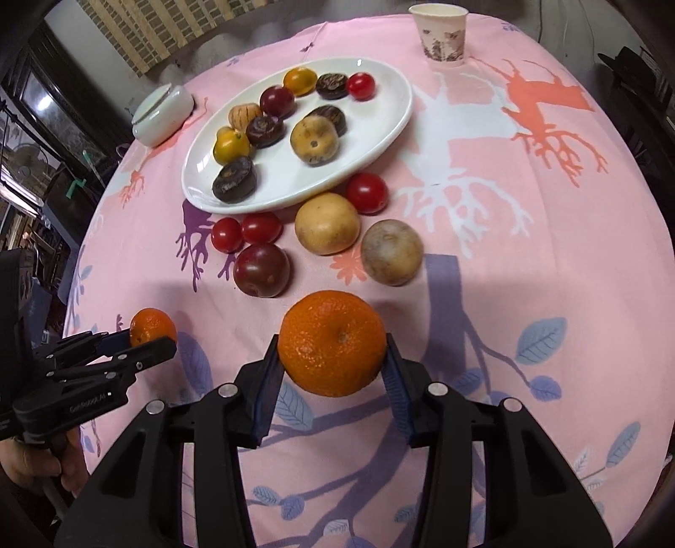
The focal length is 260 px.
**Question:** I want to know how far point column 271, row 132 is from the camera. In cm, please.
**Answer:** 23.2cm

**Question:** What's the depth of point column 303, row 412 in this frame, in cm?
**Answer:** 15.7cm

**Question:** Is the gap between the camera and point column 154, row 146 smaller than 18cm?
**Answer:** no

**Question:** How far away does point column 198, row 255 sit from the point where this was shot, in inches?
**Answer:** 8.8in

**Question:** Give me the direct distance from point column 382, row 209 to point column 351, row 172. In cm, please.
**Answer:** 3.9cm

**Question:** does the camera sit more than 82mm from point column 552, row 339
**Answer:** yes

